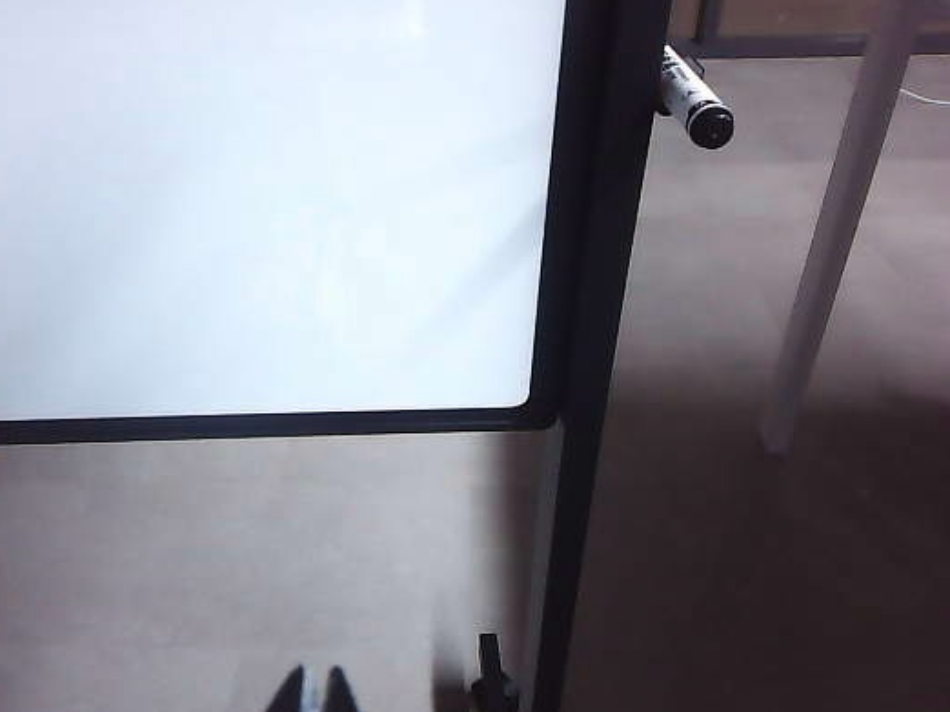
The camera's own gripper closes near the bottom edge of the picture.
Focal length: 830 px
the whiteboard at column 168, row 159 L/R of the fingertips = left
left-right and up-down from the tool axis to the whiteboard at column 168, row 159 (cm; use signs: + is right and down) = -10, 3
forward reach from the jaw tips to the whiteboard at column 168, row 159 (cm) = 29
